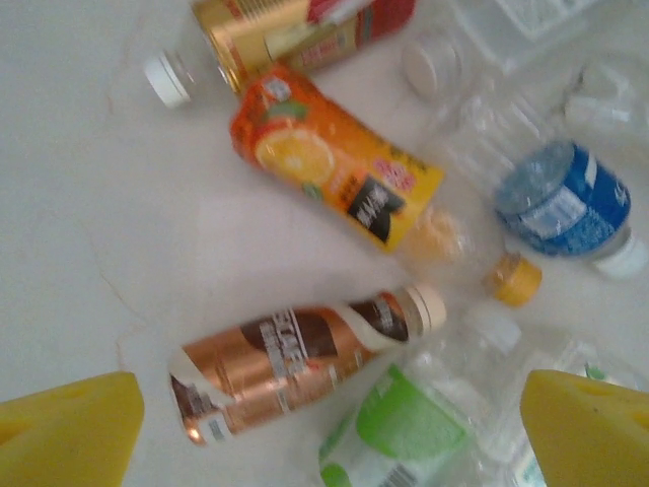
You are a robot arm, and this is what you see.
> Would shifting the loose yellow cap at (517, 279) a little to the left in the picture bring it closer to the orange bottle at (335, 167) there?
yes
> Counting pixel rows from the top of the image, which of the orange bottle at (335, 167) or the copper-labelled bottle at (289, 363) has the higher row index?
the copper-labelled bottle
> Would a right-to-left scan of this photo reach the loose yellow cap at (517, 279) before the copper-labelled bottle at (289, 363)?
yes
